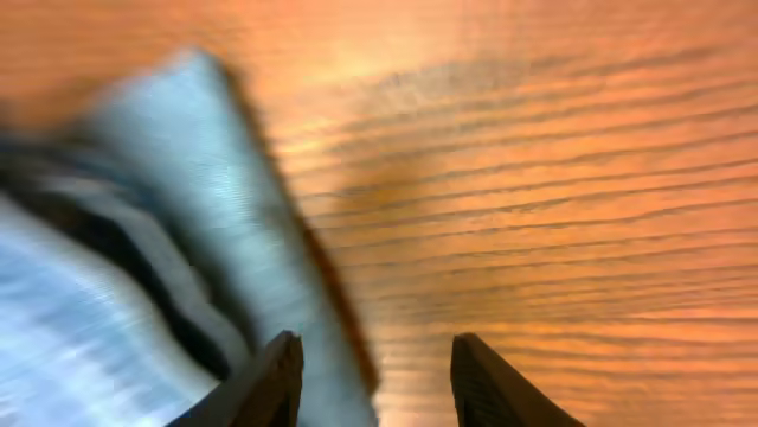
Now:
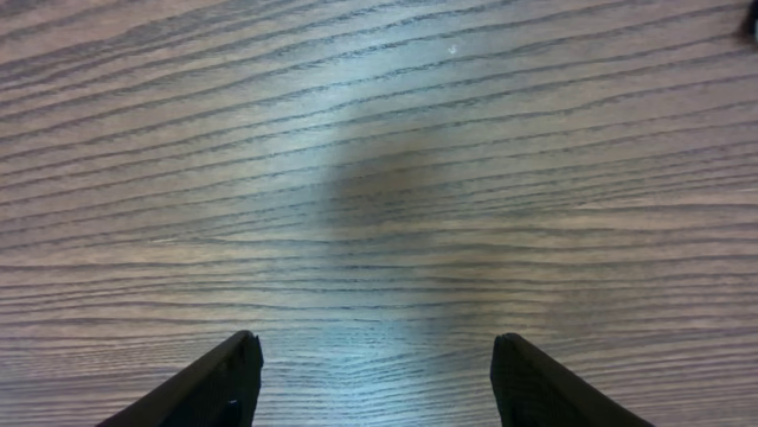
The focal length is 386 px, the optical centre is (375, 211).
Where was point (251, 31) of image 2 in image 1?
[307, 127]
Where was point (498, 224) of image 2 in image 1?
[549, 330]
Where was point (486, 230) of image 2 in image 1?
[536, 335]
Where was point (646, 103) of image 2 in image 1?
[706, 216]
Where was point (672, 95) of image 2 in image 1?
[733, 209]
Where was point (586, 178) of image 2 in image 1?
[642, 287]
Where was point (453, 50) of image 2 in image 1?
[512, 156]
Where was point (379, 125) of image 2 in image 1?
[433, 226]
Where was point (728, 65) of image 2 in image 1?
out of view
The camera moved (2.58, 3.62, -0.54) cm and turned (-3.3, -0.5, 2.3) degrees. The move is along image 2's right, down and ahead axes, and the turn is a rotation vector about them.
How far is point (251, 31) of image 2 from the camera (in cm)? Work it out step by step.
Same point in image 1: (307, 127)
Lens distortion: small
Without the rotation = (307, 127) rotated by (3.3, 0.5, -2.3) degrees = (306, 106)
Parallax in y = 106 − 31 = 75 px
Pixels from centre = 106 − 211 = -105 px
Depth = (focal length × move down − pixels from centre × move ahead) ÷ parallax = (386 × 3.62 − (-105) × (-0.54)) ÷ 75 = (1397.32 − 56.7) ÷ 75 = 1340.62 ÷ 75 = 17.9 cm
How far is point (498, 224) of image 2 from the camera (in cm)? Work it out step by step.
Same point in image 1: (549, 330)
Lens distortion: small
Without the rotation = (549, 330) rotated by (3.3, 0.5, -2.3) degrees = (555, 299)
Parallax in y = 299 − 224 = 75 px
Pixels from centre = 299 − 211 = 88 px
Depth = (focal length × move down − pixels from centre × move ahead) ÷ parallax = (386 × 3.62 − 88 × (-0.54)) ÷ 75 = (1397.32 − (-47.52)) ÷ 75 = 1444.84 ÷ 75 = 19.3 cm
